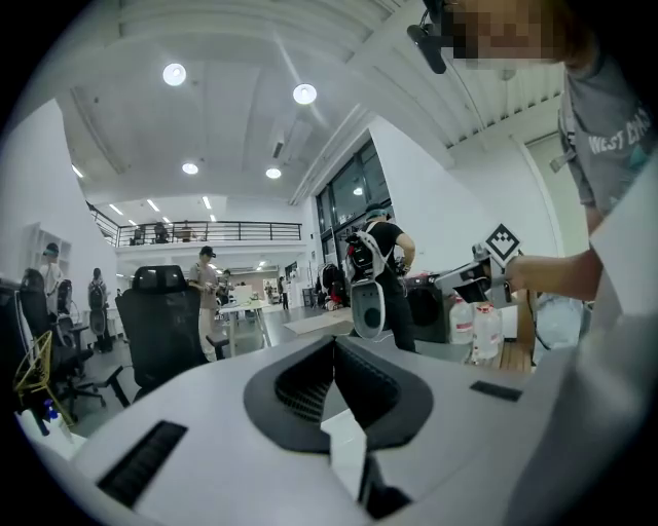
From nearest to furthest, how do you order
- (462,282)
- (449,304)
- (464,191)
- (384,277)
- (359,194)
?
(462,282) < (384,277) < (449,304) < (464,191) < (359,194)

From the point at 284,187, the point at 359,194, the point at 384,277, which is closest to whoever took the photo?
the point at 384,277

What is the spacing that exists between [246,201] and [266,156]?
2.074 meters

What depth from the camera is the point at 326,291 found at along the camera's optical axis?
4876 mm

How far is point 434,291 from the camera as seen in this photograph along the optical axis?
1576 mm

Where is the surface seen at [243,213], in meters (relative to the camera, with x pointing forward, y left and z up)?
(5.631, 3.581, 2.017)

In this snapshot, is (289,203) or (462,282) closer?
(462,282)

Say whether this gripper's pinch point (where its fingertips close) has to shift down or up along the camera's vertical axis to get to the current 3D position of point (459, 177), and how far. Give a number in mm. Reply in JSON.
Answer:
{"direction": "up", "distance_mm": 1323}

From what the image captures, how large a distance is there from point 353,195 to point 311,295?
12.400 feet

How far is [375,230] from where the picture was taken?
1269mm

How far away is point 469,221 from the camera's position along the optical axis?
172.4 cm

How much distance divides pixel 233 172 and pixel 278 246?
3524mm

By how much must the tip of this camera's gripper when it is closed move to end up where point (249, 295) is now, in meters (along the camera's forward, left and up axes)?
(1.610, 0.999, -0.340)

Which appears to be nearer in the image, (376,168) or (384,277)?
(384,277)

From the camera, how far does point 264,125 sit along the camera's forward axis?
346.9cm

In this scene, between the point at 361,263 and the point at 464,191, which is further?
the point at 464,191

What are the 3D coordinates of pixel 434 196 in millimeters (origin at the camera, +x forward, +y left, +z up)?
(2125, -1655, 1069)

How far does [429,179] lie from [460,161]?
1.884 feet

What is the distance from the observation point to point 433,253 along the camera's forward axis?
88.66 inches

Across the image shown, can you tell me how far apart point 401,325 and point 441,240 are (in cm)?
168.3

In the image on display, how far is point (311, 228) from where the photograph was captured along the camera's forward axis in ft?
19.496

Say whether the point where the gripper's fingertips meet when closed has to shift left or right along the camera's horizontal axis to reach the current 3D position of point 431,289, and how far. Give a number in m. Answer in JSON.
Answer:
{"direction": "right", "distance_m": 1.149}

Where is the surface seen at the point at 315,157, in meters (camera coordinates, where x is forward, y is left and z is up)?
(4.872, 0.585, 3.740)

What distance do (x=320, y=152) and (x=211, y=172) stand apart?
14.131 ft

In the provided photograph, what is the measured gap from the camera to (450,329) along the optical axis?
1456 mm

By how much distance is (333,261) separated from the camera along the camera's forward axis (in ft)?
17.351

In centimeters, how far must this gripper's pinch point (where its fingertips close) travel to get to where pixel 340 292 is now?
463.3
